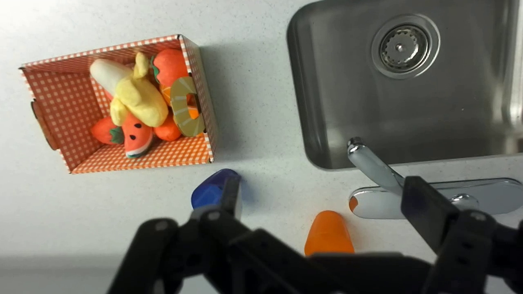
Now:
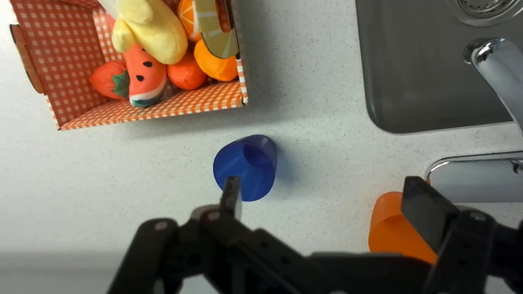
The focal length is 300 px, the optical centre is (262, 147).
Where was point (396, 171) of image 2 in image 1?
[329, 196]
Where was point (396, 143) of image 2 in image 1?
[327, 177]
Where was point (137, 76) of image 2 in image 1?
[130, 136]
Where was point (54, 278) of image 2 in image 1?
[64, 276]
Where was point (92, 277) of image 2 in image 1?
[96, 275]
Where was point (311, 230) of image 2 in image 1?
hidden
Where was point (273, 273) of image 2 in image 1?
on the gripper
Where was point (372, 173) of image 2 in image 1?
[311, 197]
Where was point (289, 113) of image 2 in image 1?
[249, 154]
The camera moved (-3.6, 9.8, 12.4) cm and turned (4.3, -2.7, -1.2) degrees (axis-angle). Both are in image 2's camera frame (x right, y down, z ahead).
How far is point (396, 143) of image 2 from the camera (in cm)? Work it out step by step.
Same point in image 1: (327, 177)
Lens distortion: small
With the camera's turn undone = (327, 177) rotated by (-4.3, 2.7, 1.2) degrees = (342, 202)
Parallax in y = 202 - 143 = 59 px
Pixels from centre = 202 - 147 = 55 px
Depth = (focal length · move down - pixels from centre · move ahead) / parallax = (300 · 9.8 - 55 · 12.4) / 59 = (2940 - 682) / 59 = 2258 / 59 = 38.3 cm
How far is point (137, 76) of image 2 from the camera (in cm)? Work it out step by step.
Same point in image 1: (130, 136)
Lens distortion: small
With the camera's turn undone = (130, 136) rotated by (-4.3, 2.7, 1.2) degrees = (147, 156)
Parallax in y = 156 - 76 = 80 px
Pixels from centre = 156 - 147 = 9 px
Depth = (focal length · move down - pixels from centre · move ahead) / parallax = (300 · 9.8 - 9 · 12.4) / 80 = (2940 - 111.6) / 80 = 2828.4 / 80 = 35.4 cm
